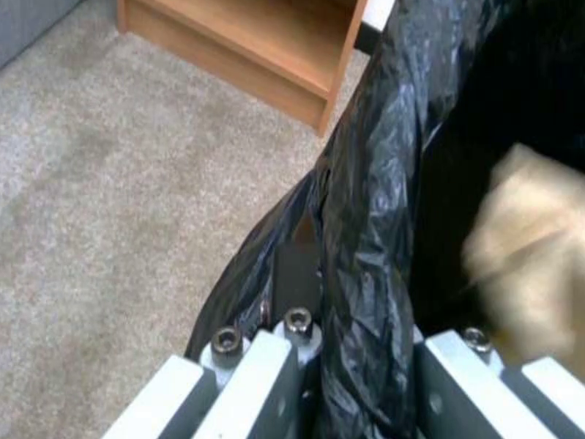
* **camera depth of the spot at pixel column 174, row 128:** 544 mm
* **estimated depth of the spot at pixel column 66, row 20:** 599 mm
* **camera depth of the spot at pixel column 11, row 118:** 466 mm
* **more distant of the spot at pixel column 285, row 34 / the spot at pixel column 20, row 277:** The spot at pixel column 285, row 34
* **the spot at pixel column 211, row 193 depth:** 499 mm
